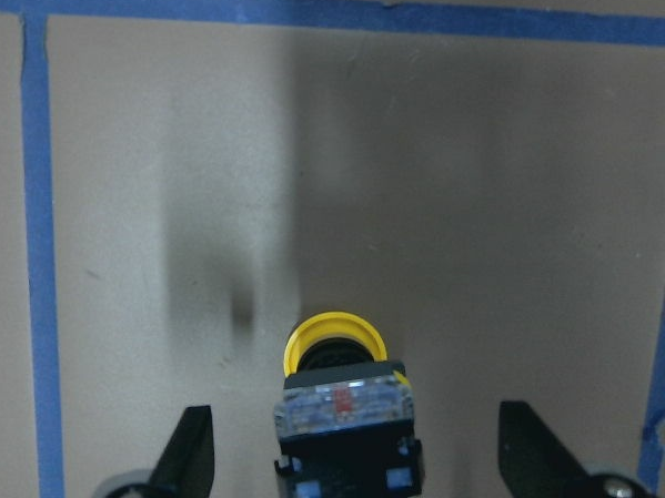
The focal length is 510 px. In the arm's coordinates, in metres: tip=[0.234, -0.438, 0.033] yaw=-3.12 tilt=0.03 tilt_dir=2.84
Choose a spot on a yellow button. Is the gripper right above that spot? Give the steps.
Yellow button: pixel (336, 408)
Where the gripper would land: (352, 418)
Error right in the image ≈ -0.007 m
Error up in the image ≈ 0.016 m
Image right, in the arm's axes = (cos(yaw), sin(yaw)) = (cos(-3.12), sin(-3.12)) = (-1.000, -0.022)
Image up, in the arm's axes = (-sin(yaw), cos(yaw)) = (0.022, -1.000)
Move = error right * image right + error up * image up = -0.007 * (-1.000, -0.022) + 0.016 * (0.022, -1.000) = (0.007, -0.016) m
Goal = tip + move = (0.234, -0.438) + (0.007, -0.016) = (0.241, -0.454) m
Distance to move = sqrt(0.007^2 + (-0.016)^2) = 0.017 m
Lined up (within 0.02 m)? 0.017 < 0.02, so yes
